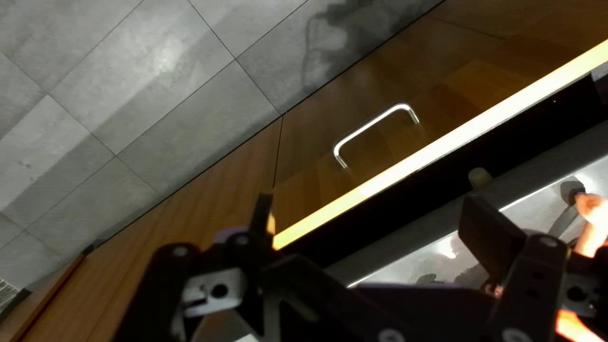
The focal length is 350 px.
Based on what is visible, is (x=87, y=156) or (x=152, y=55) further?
(x=87, y=156)

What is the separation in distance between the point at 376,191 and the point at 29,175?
146.8 cm

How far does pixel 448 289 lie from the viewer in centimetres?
9.5

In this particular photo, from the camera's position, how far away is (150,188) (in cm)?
134.0

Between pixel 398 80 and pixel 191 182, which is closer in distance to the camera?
pixel 398 80

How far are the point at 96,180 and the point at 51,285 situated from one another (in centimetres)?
42.2

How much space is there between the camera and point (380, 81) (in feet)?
2.688

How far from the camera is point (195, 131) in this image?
123.6 centimetres

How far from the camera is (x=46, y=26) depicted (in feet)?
3.532

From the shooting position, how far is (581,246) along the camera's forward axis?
1.027ft

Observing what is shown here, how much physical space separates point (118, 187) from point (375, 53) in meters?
1.058

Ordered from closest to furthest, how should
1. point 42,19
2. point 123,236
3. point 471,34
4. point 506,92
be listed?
point 506,92, point 471,34, point 42,19, point 123,236

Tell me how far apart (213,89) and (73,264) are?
88.1cm

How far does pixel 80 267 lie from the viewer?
4.350 ft

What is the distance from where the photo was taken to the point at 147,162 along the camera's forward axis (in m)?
1.291

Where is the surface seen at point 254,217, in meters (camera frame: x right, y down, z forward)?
(-0.019, 0.017, 0.132)

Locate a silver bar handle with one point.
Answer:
(368, 126)

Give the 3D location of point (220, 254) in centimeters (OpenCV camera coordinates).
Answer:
(-2.8, 2.7, 11.4)
